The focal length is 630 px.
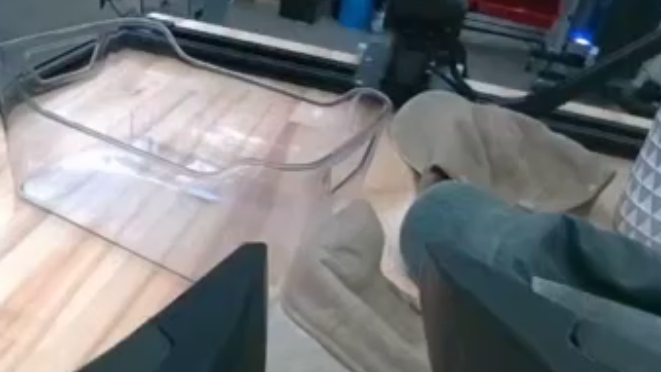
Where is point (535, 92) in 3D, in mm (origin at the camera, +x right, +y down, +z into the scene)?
(238, -110, 752)

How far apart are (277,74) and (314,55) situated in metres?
0.062

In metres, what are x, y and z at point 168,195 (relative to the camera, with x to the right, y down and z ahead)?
(-0.126, 0.007, 0.483)

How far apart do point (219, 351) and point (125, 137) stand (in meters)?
0.521

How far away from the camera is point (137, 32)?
804 millimetres

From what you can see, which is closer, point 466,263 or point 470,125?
point 466,263

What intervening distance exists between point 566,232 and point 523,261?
0.142ft

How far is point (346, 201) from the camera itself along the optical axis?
53.0cm

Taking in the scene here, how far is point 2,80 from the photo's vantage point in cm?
57.4

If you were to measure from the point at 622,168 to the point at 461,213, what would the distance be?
0.352m

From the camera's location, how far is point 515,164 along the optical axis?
59.2 centimetres

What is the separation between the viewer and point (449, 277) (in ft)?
0.293

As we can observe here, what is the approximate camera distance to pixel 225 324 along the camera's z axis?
7.4 centimetres

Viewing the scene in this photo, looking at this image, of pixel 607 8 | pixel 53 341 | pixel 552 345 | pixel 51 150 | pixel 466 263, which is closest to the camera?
pixel 552 345

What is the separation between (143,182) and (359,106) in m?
0.317

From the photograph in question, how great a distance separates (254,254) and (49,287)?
12.39 inches

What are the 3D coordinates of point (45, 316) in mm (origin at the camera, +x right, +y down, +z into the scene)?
(-160, 73, 346)

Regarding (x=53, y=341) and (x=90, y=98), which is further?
(x=90, y=98)

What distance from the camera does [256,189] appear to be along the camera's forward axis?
20.45 inches

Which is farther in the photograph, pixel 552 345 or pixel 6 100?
pixel 6 100

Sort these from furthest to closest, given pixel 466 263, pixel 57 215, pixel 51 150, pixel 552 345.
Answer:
pixel 51 150 > pixel 57 215 > pixel 466 263 > pixel 552 345

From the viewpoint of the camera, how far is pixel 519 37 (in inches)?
155.85

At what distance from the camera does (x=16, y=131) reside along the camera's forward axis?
1.711ft
